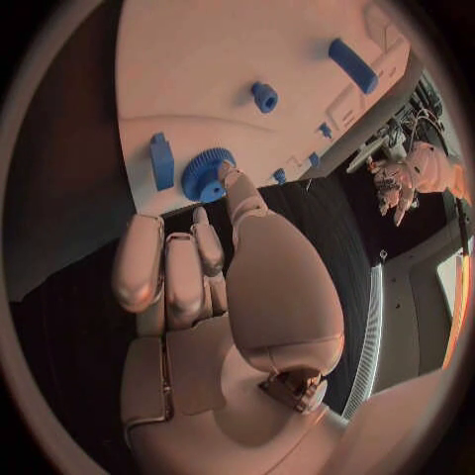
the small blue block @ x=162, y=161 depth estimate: 6.7cm
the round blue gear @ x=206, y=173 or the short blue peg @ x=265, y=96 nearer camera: the short blue peg
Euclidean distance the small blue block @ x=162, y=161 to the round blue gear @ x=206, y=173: 5.6cm
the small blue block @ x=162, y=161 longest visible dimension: 3.2cm
